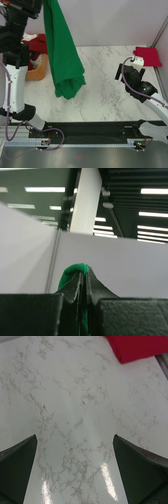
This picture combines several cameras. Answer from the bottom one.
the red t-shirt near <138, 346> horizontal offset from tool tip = Right by 20.5 cm
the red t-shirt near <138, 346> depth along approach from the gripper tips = 38.0 cm
